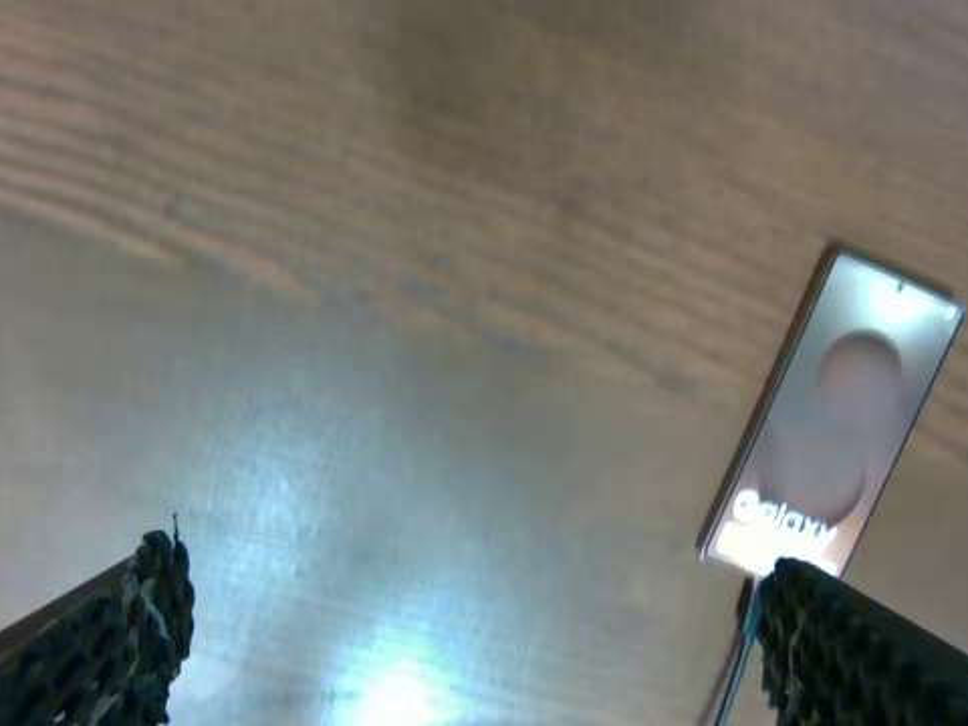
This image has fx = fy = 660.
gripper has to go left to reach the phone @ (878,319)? no
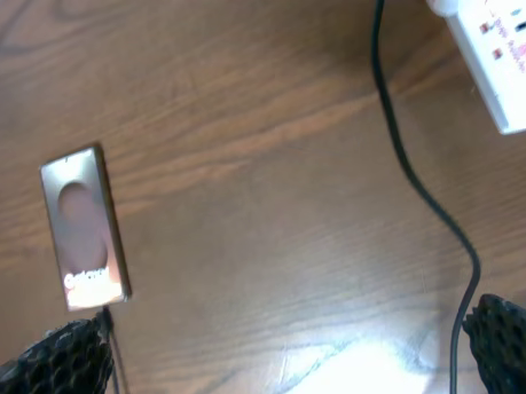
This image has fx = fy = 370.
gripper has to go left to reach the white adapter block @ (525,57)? no
